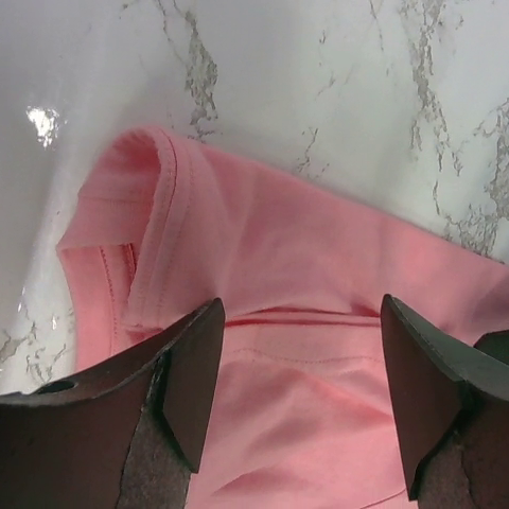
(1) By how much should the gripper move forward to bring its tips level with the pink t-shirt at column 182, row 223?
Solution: roughly 1.5 cm
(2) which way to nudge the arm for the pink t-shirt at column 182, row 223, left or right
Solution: left
